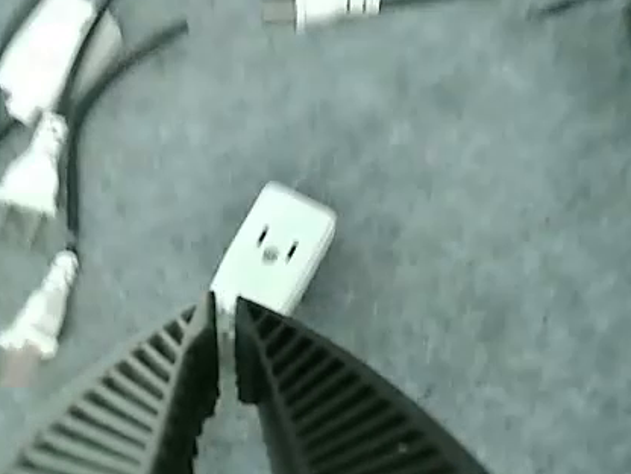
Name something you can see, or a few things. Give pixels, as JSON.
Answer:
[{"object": "white outlet socket", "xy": [276, 243]}]

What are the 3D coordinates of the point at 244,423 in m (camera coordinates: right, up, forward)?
(-0.025, -0.064, 0.245)

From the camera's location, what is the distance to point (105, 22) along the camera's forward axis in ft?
0.885

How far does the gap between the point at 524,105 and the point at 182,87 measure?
13.9 cm

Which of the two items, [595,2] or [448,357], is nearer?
[448,357]

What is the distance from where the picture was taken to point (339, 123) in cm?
27.6

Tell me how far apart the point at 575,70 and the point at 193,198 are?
0.166 m

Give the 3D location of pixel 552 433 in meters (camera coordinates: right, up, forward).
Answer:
(0.084, -0.070, 0.258)

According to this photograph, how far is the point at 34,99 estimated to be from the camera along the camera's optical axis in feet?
0.838

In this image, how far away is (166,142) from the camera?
0.269m

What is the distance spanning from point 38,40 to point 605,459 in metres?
0.260

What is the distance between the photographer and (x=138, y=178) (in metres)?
0.265

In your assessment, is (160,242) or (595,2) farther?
(595,2)

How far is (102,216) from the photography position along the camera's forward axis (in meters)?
0.262

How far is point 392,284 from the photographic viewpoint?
26.5 centimetres

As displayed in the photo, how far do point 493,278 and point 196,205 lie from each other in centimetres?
11.7

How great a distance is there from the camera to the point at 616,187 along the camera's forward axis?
28.0cm
